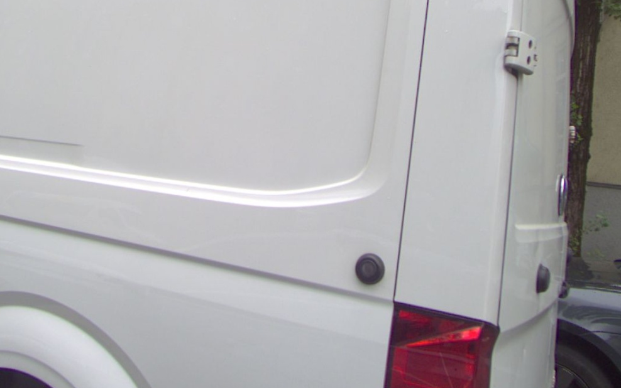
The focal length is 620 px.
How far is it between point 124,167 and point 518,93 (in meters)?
0.90

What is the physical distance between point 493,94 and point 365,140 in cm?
24

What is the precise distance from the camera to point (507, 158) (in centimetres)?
124

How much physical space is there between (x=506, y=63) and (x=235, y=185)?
683 mm

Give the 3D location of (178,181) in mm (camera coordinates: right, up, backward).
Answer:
(-361, 32, -1655)

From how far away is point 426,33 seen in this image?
141 centimetres

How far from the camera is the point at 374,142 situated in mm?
1223

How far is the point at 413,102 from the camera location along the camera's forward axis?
1418 millimetres

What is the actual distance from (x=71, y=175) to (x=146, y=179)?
0.88ft

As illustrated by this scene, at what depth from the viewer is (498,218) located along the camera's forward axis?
51.8 inches

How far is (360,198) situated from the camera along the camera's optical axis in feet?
4.68

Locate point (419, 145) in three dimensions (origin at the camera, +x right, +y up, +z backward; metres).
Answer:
(0.24, 0.10, -1.40)

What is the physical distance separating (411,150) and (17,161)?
4.18ft

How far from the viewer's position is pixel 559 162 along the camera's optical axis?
128 centimetres

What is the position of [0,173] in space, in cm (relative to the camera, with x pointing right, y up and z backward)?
(-98, 6, -186)

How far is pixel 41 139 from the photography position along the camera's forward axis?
5.74 ft

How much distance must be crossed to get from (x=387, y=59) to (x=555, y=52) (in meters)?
0.35

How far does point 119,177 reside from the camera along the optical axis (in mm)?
1707
